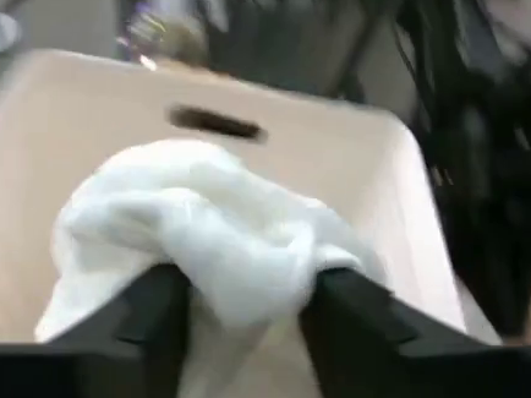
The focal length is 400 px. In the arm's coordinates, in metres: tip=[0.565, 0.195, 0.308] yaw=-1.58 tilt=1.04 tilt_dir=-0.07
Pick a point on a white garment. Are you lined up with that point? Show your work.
White garment: pixel (209, 223)
Where the gripper would land if it went straight down: (249, 266)
Gap right in the image ≈ -0.013 m
Gap up in the image ≈ -0.002 m
Image right, in the arm's axes = (cos(yaw), sin(yaw)) = (cos(-1.58), sin(-1.58)) = (-0.009, -1.000)
Image up, in the arm's axes = (-sin(yaw), cos(yaw)) = (1.000, -0.009)
Move = gap right × image right + gap up × image up = -0.013 × (-0.009, -1.000) + (-0.002) × (1.000, -0.009) = (-0.002, 0.013) m
Goal = tip + move = (0.565, 0.195) + (-0.002, 0.013) = (0.563, 0.208) m
Distance to move = √((-0.002)² + 0.013²) = 0.013 m
Lined up (within 0.02 m)? 0.013 < 0.02, so yes
